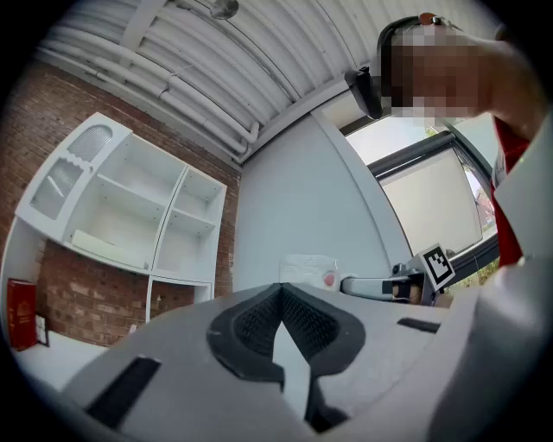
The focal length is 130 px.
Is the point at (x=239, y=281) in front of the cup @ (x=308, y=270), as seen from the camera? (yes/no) No.
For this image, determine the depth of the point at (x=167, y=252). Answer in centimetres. Relative to the camera, the point at (x=167, y=252) sits at a depth of 64.2 cm.
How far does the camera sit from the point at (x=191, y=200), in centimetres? The distance between the camera and the point at (x=191, y=200) comes out to 89.4 cm.
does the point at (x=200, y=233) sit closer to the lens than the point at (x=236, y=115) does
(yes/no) Yes.
